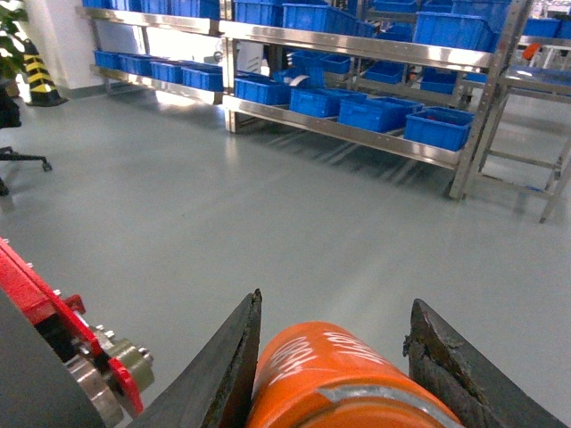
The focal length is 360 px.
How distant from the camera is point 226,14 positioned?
9.079ft

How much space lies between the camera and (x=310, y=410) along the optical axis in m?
0.065

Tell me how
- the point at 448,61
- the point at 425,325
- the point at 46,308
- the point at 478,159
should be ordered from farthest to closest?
the point at 478,159, the point at 448,61, the point at 46,308, the point at 425,325

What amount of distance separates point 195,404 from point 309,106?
9.077ft

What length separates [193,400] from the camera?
6.2 centimetres

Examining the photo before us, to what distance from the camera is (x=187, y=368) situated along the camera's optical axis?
69 millimetres

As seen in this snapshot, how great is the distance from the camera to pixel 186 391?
6.4 cm

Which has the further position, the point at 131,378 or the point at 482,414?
the point at 131,378

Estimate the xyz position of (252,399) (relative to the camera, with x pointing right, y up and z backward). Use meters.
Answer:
(-0.010, -0.045, -0.090)

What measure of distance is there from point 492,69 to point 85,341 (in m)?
2.265

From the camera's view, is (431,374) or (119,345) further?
(119,345)

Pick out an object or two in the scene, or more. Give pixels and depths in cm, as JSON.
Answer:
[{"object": "orange cap", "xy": [332, 380], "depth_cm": 7.1}]

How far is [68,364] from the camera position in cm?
38.7

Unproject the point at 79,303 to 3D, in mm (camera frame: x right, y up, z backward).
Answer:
(-310, -119, -521)

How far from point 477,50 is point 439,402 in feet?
7.574

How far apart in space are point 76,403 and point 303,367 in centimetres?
39.0

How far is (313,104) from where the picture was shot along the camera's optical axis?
2648 millimetres

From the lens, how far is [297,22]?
93.76 inches
